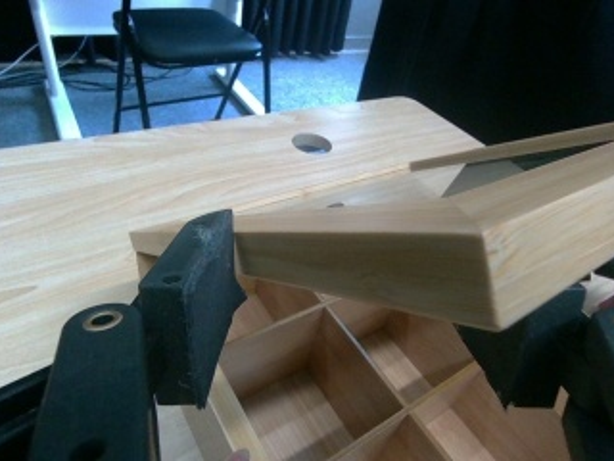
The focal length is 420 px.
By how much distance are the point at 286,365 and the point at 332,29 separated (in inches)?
97.44

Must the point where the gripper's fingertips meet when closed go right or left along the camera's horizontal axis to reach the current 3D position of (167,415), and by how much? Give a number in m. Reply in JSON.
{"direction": "left", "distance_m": 0.091}

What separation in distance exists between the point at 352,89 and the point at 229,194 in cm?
190.8

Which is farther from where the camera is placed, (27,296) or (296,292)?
(27,296)

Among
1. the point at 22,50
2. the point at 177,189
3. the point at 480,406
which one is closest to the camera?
the point at 480,406

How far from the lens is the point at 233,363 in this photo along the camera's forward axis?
220 mm

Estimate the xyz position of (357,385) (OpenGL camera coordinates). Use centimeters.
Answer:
(2.8, -8.4, -22.6)

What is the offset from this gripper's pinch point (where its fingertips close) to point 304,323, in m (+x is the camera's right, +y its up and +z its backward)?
(-0.010, -0.045, -0.120)

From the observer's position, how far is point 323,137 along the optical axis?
53.2cm

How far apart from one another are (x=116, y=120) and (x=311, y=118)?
3.632ft

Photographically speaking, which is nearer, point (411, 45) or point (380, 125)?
point (380, 125)

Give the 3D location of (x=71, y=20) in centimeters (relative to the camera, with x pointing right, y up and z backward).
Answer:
(-85.7, 76.6, -149.9)

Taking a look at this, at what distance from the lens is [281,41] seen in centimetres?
227.1

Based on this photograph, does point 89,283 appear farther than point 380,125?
No

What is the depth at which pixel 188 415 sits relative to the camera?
0.234 m

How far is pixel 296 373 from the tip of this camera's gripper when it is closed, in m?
0.182

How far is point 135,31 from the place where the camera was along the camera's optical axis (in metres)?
1.113

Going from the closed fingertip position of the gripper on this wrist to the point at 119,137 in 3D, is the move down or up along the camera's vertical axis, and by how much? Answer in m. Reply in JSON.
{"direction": "up", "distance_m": 0.110}

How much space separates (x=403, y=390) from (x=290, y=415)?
0.079 meters

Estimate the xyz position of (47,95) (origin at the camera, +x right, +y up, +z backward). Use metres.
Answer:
(-1.008, 0.524, -1.594)

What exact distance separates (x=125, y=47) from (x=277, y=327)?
122.6 centimetres

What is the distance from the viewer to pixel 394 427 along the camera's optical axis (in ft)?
0.655

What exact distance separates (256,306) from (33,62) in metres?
2.012

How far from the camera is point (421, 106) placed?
0.656m

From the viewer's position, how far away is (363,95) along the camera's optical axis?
1.566m

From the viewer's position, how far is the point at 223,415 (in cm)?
17.9

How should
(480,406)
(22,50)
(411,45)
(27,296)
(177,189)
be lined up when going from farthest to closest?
(22,50) → (411,45) → (177,189) → (27,296) → (480,406)
